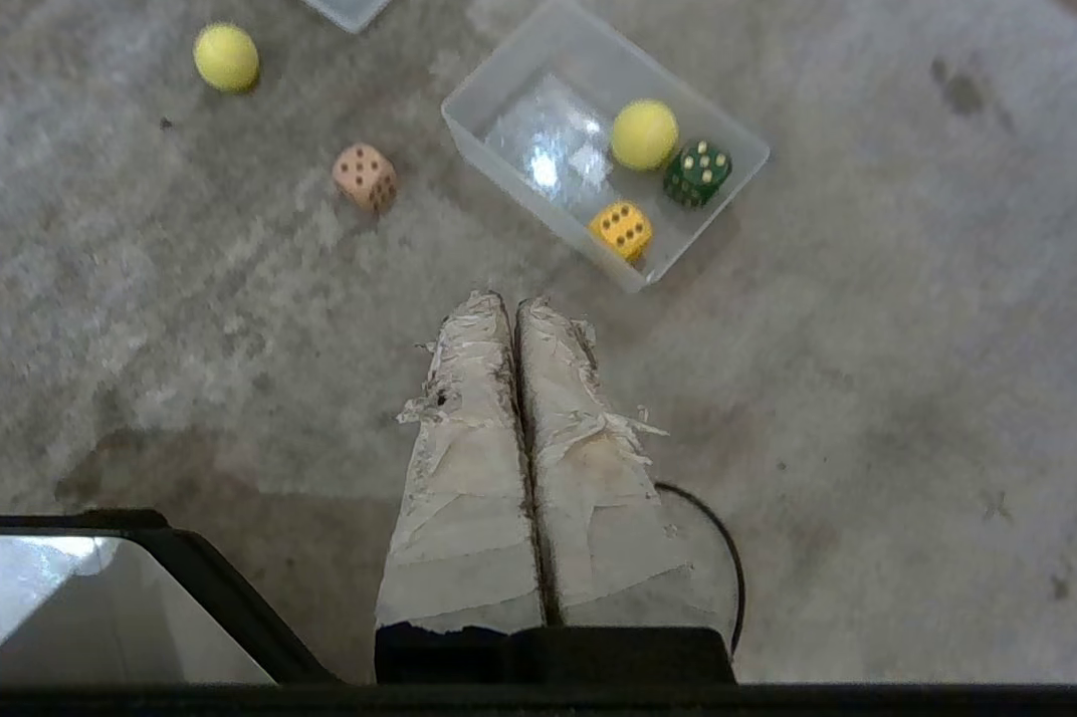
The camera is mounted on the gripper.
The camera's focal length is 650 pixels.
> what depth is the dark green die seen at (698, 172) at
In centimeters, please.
62.2 centimeters
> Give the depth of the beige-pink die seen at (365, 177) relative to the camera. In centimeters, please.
64.6 centimeters
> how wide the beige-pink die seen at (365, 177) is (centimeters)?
6.7 centimeters
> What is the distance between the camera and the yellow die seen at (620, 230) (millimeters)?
615 millimeters
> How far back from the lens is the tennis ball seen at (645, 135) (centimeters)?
62.6 centimeters
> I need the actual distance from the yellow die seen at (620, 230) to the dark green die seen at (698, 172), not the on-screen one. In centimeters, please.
9.7 centimeters
